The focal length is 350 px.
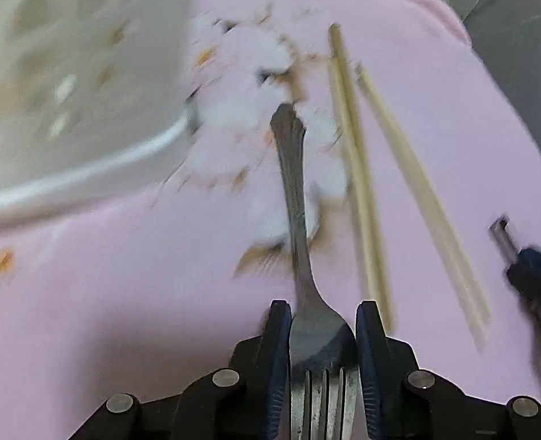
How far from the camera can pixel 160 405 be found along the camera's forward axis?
0.073 meters

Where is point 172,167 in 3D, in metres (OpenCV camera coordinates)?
(-0.045, -0.024, 0.156)

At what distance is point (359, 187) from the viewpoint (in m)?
0.181

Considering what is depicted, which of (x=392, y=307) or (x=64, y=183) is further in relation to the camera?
(x=392, y=307)

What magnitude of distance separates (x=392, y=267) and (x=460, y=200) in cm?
7.6

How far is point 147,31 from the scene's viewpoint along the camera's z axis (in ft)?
0.309

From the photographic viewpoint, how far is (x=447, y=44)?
0.931 feet

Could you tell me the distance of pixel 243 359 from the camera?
8.9cm

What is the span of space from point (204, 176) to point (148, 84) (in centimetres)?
5.6

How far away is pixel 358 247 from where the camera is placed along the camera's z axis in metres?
0.163

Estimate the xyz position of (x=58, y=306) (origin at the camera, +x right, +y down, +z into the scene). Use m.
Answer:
(-0.087, 0.034, 0.120)

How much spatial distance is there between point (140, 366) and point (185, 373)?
1.8cm

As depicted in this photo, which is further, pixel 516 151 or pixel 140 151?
pixel 516 151

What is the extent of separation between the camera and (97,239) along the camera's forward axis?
137 mm

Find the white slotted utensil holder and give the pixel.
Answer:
(21, 64)

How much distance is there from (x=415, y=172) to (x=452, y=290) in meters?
0.074

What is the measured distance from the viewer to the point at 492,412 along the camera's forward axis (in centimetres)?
6.0

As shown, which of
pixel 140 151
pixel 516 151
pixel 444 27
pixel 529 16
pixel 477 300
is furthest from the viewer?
pixel 529 16

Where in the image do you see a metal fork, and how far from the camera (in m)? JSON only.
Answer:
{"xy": [298, 202], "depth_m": 0.162}
